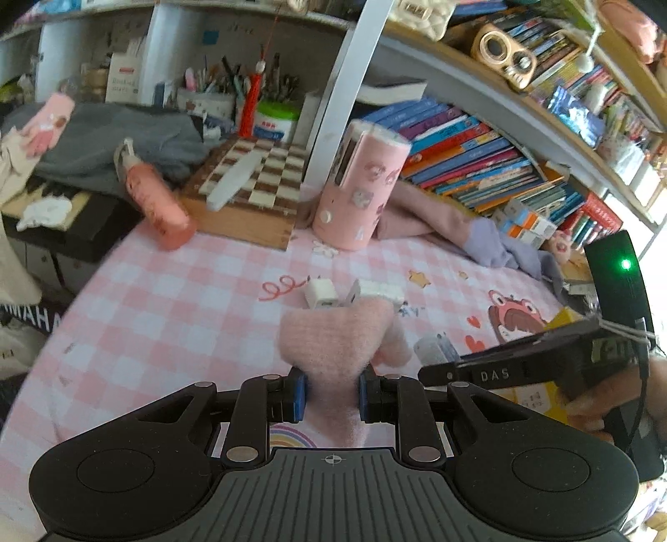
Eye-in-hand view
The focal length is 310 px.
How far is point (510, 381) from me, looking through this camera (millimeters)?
170 millimeters.
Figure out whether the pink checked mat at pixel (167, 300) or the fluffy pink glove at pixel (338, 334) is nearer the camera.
The fluffy pink glove.
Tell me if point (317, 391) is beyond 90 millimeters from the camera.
Yes.
